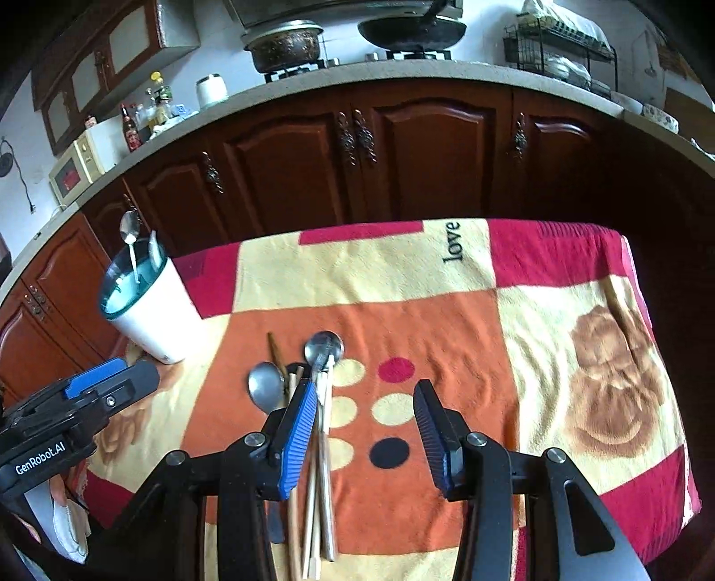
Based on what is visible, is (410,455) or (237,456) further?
(410,455)

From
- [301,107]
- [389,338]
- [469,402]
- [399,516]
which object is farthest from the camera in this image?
[301,107]

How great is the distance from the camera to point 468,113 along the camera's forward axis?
0.489m

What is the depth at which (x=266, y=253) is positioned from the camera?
1.155 feet

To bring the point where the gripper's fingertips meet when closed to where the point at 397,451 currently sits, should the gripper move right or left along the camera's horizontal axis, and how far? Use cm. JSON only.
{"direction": "right", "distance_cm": 3.0}

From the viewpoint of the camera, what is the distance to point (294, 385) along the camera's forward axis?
0.827 feet

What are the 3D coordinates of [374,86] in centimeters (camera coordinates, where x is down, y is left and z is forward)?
(-52.5, -3.3, 46.2)

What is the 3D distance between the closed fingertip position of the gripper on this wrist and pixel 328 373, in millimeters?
144

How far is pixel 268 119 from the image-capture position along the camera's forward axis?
0.524 m

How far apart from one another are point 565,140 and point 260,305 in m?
0.837

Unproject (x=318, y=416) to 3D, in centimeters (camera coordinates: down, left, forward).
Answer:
(8.8, 3.7, 23.4)

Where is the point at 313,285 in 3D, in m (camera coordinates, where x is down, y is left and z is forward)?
(-0.040, 0.059, 0.338)

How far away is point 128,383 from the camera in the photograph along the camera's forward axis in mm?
106

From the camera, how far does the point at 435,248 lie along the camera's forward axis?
316 mm

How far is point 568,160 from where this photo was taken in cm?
51.0

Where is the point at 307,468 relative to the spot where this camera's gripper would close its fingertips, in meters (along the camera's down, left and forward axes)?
(0.092, 0.046, 0.078)

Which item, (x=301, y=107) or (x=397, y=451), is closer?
(x=397, y=451)

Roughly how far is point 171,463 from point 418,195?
0.756 meters

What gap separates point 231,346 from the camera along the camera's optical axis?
313 millimetres

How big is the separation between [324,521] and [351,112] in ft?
2.393

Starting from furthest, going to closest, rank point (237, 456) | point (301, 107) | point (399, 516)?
point (301, 107) → point (399, 516) → point (237, 456)

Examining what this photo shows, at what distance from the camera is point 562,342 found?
0.244 metres

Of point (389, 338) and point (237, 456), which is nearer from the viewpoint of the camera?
point (237, 456)

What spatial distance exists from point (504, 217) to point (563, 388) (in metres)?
0.649

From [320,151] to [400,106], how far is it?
0.758 ft

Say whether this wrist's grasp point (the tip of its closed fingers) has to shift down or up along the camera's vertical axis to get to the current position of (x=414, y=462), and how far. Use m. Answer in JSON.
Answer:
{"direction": "down", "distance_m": 0.082}

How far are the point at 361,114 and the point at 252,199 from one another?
0.392 m
